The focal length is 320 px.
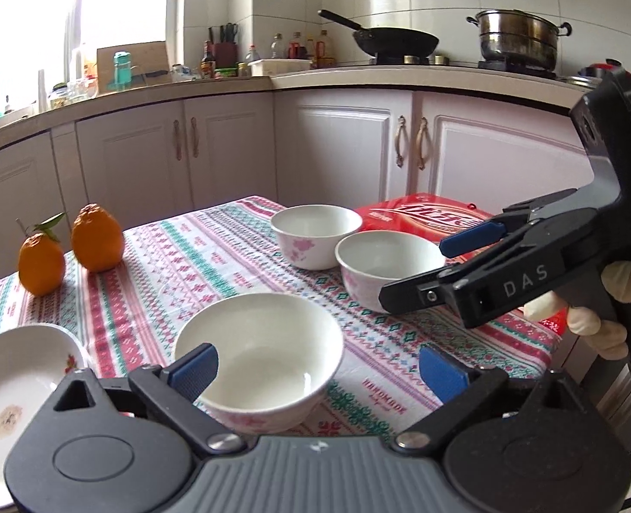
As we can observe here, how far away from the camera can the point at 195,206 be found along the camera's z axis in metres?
1.121

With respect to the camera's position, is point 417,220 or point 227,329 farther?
point 417,220

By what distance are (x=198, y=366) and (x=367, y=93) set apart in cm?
90.9

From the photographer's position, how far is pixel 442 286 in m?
0.139

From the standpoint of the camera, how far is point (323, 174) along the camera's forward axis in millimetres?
1107

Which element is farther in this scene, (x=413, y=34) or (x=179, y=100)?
(x=179, y=100)

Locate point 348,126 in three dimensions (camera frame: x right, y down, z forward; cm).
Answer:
(10.0, -40.6, 94.0)

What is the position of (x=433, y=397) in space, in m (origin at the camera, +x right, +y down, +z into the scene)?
(0.088, 0.104, 0.211)

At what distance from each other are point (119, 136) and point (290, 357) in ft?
3.185

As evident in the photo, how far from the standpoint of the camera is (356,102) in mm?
882

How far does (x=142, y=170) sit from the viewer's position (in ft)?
3.066

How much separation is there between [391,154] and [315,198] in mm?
394

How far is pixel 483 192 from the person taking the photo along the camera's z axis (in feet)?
2.292

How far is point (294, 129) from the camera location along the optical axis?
1.137 meters

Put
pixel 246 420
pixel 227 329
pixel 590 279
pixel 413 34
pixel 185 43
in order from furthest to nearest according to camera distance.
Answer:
1. pixel 185 43
2. pixel 413 34
3. pixel 227 329
4. pixel 246 420
5. pixel 590 279

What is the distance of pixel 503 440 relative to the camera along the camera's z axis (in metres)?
0.048

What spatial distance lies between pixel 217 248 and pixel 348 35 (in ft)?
4.669

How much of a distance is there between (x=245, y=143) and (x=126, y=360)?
3.502 ft

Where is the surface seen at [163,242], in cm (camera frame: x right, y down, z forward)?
(-23.5, -2.3, 45.7)

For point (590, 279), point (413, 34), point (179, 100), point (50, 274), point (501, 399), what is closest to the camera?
point (501, 399)

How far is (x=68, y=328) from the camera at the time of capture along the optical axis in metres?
0.269

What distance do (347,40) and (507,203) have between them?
1197 millimetres

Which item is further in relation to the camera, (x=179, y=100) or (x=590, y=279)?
(x=179, y=100)
